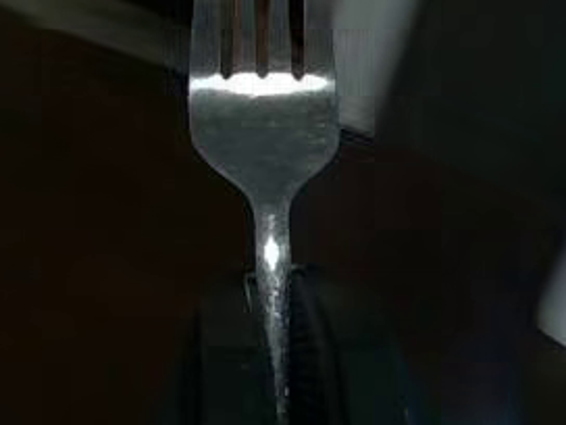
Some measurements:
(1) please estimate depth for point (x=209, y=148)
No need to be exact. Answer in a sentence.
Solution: The camera sees point (x=209, y=148) at a depth of 0.12 meters.
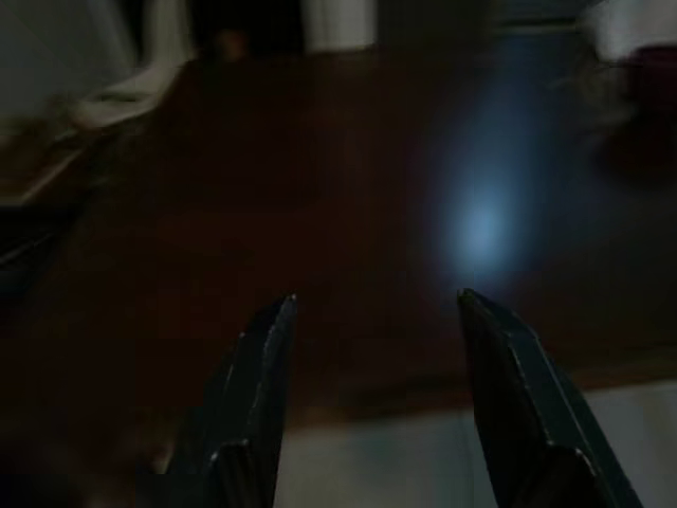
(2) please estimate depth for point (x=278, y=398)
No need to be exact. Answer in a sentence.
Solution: The camera sees point (x=278, y=398) at a depth of 0.09 meters.
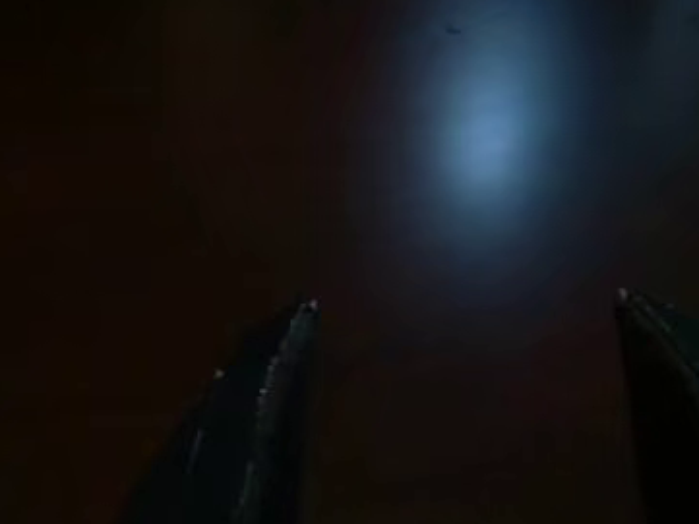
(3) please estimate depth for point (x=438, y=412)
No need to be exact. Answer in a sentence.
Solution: The camera sees point (x=438, y=412) at a depth of 0.19 meters.
